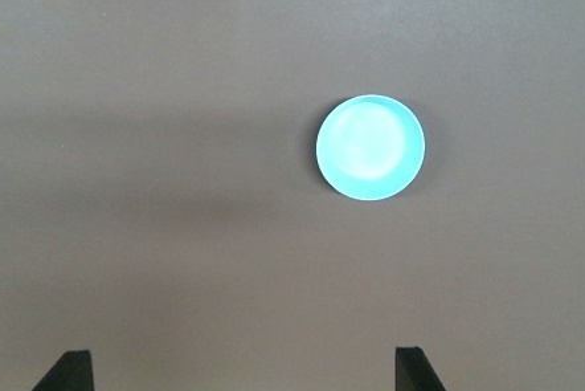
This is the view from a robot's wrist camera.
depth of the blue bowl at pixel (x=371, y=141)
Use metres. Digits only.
0.606
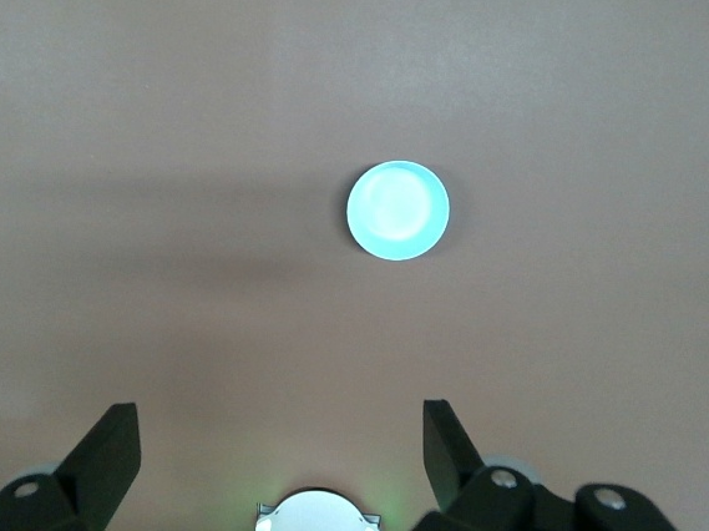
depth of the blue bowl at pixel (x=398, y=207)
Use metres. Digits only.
0.606
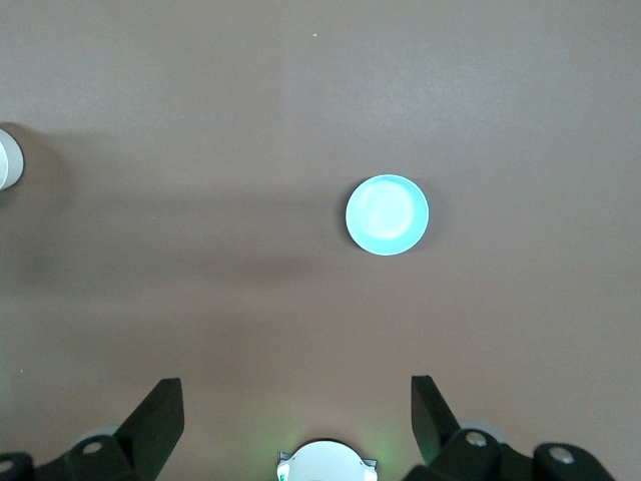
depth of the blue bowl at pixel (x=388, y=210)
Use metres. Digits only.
0.601
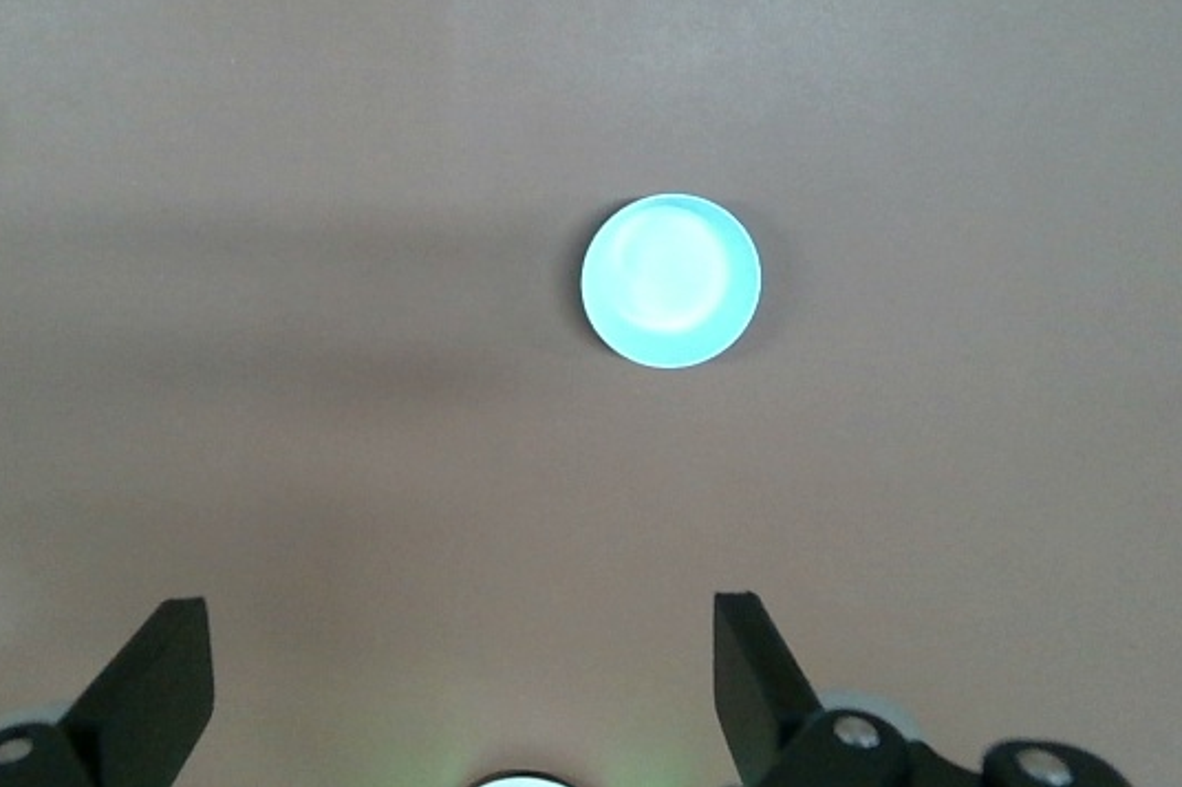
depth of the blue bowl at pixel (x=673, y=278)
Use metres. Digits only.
0.611
